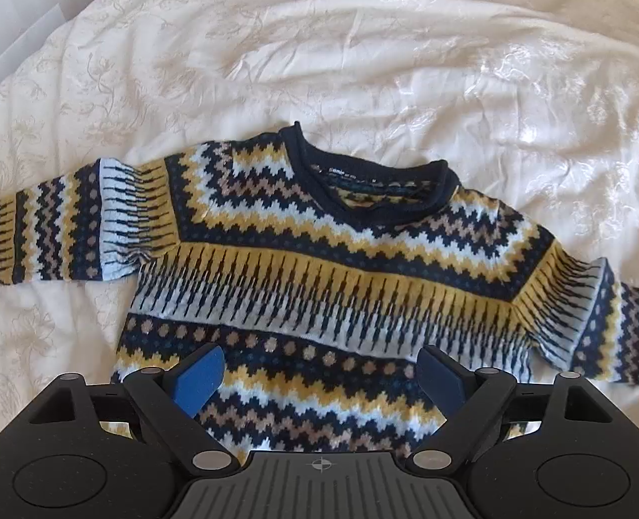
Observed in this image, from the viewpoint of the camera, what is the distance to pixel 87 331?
0.31m

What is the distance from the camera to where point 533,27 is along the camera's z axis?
561 mm

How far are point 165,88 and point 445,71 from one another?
0.38m

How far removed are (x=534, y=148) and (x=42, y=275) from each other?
59.9 centimetres

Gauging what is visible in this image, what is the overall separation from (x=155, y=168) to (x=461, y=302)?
346mm

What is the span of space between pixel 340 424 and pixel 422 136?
323 millimetres

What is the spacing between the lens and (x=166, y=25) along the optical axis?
1.698 ft

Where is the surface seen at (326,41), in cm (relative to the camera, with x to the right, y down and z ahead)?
(0.9, -31.6, 47.3)

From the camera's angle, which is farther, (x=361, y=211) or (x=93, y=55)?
(x=93, y=55)

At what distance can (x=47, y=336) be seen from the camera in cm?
30.2

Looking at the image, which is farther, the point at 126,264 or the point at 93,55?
the point at 93,55

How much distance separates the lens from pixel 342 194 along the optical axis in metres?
0.38

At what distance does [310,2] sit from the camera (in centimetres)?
51.9

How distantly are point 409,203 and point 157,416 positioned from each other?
33.1 centimetres

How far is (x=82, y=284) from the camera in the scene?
32.2 centimetres

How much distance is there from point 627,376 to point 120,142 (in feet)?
2.10

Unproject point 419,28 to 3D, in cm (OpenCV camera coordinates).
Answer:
(16.4, -38.5, 51.7)

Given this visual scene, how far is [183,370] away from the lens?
0.352 feet

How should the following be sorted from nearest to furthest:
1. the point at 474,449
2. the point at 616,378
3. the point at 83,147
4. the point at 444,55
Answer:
the point at 474,449 < the point at 616,378 < the point at 83,147 < the point at 444,55

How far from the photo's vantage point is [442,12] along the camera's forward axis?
0.55 meters

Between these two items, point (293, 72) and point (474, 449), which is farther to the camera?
point (293, 72)

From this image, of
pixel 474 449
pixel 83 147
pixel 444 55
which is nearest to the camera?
pixel 474 449

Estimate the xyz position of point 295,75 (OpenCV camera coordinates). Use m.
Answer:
(-0.032, -0.239, 0.442)
